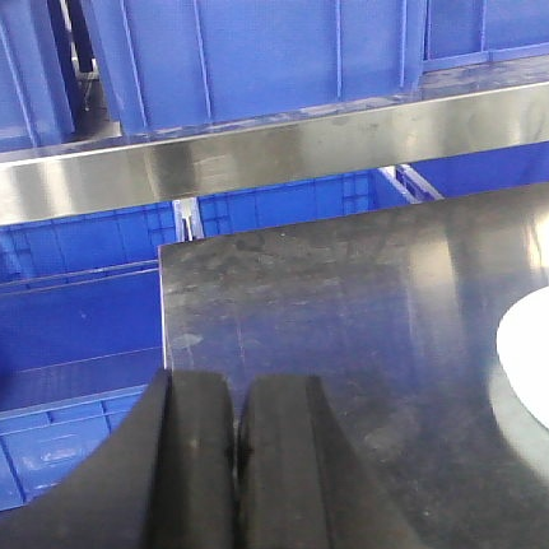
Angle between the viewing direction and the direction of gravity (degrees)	59 degrees
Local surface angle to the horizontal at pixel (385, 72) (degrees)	88 degrees
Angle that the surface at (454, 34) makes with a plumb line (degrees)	4 degrees
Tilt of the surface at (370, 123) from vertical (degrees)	1 degree
